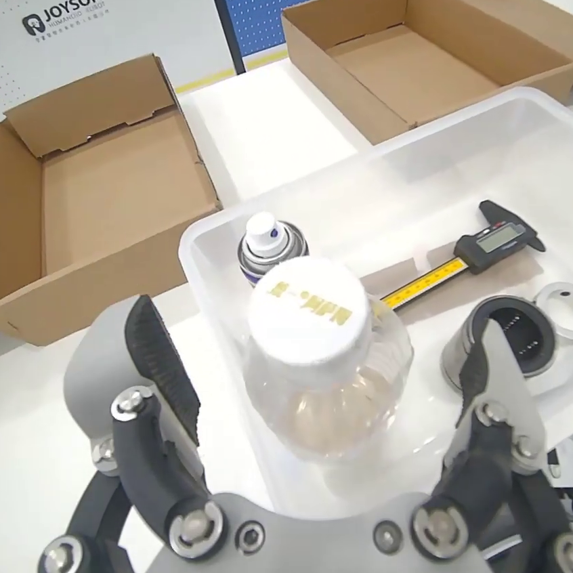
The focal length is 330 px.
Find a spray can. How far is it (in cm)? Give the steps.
Pixel: (270, 240)
Endpoints: (238, 258), (295, 226)
Span in the image = sqrt((295 - 238)^2 + (258 - 226)^2) = 65 px
Physical span ≈ 3.9 cm
Depth = focal length * physical span / span in the image = 330 * 3.9 / 65 = 19.8 cm
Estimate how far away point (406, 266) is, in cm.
29.6
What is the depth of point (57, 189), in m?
0.388
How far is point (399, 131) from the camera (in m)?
0.310
